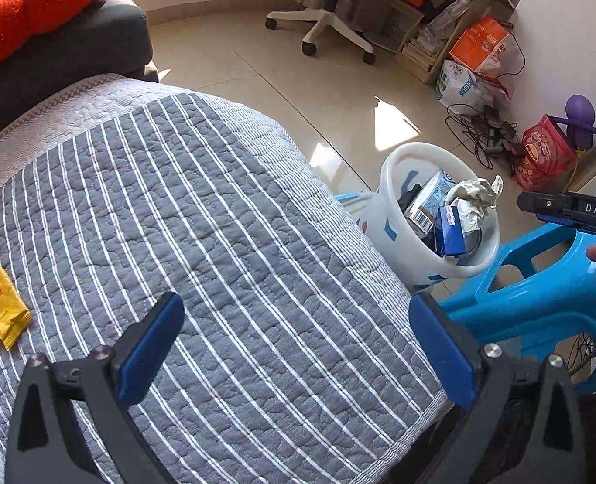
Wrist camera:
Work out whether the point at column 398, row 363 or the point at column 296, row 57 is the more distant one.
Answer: The point at column 296, row 57.
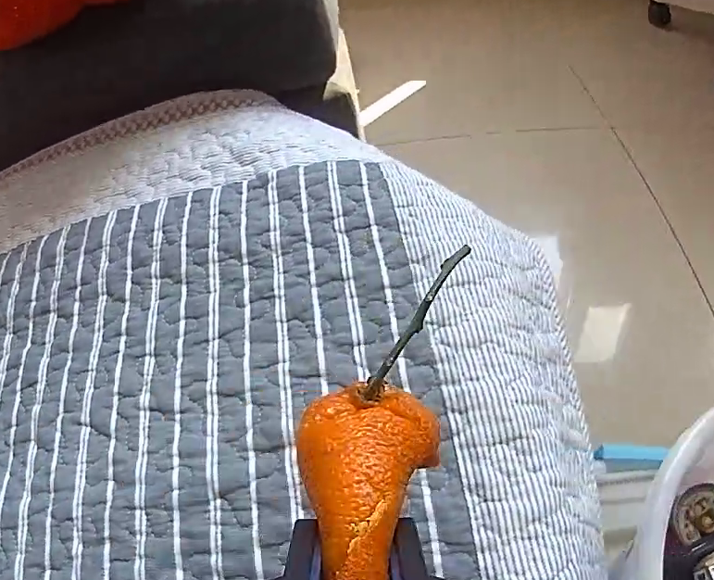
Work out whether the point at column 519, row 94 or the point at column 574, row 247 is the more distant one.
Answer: The point at column 519, row 94.
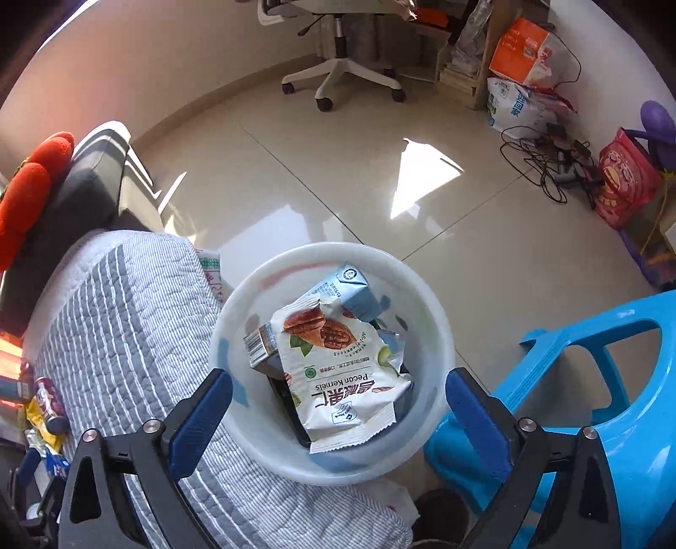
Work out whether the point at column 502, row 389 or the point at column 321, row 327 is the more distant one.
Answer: The point at column 502, row 389.
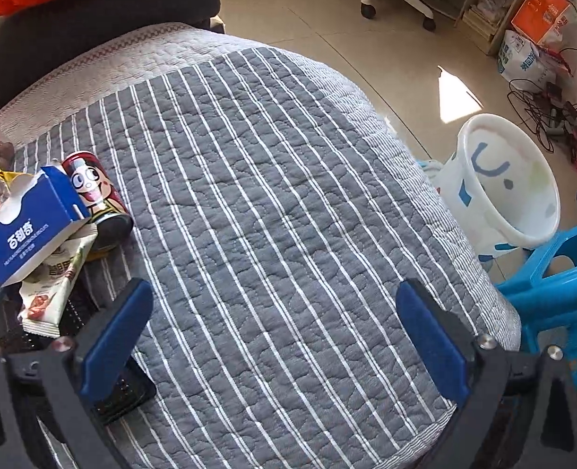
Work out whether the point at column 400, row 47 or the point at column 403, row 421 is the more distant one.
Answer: The point at column 400, row 47.
